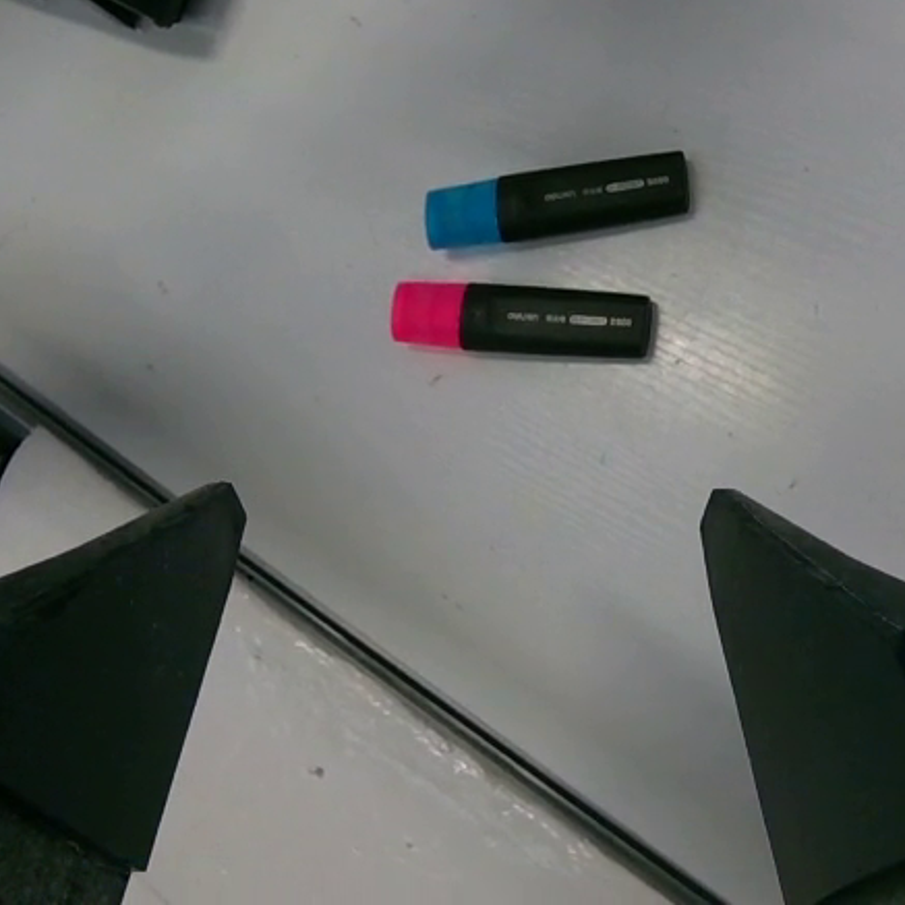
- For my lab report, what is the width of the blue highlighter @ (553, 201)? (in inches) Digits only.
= 1.0
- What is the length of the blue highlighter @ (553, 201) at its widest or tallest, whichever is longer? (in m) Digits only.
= 0.105
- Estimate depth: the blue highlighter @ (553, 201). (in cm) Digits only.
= 31.0
